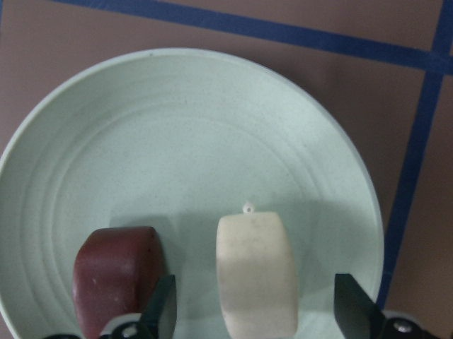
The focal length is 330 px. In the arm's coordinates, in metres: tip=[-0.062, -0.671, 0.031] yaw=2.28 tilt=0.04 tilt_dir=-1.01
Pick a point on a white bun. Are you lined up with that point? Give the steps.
White bun: at (255, 271)
Spot straight below the gripper: (253, 287)
Offset right in the image: about 0.000 m
Offset up in the image: about 0.013 m
Image right, in the arm's axes = (cos(yaw), sin(yaw)) = (cos(2.28), sin(2.28)) = (-0.651, 0.759)
Image up, in the arm's axes = (-sin(yaw), cos(yaw)) = (-0.759, -0.651)
Move = offset right * image right + offset up * image up = 0.000 * (-0.651, 0.759) + 0.013 * (-0.759, -0.651) = (-0.010, -0.008) m
Target = tip + move = (-0.062, -0.671) + (-0.010, -0.008) = (-0.072, -0.679) m
Length of the move = sqrt((-0.010)^2 + (-0.008)^2) = 0.013 m
Lined up (within 0.02 m)? 0.013 < 0.02, so yes
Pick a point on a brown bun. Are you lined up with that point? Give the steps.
Brown bun: at (117, 271)
Spot straight below the gripper: (253, 287)
Offset right in the image: about -0.063 m
Offset up in the image: about 0.012 m
Image right, in the arm's axes = (cos(yaw), sin(yaw)) = (cos(2.28), sin(2.28)) = (-0.651, 0.759)
Image up, in the arm's axes = (-sin(yaw), cos(yaw)) = (-0.759, -0.651)
Move = offset right * image right + offset up * image up = -0.063 * (-0.651, 0.759) + 0.012 * (-0.759, -0.651) = (0.032, -0.056) m
Target = tip + move = (-0.062, -0.671) + (0.032, -0.056) = (-0.030, -0.727) m
Length of the move = sqrt(0.032^2 + (-0.056)^2) = 0.064 m
Lined up (within 0.02 m)? 0.064 >= 0.02, so no
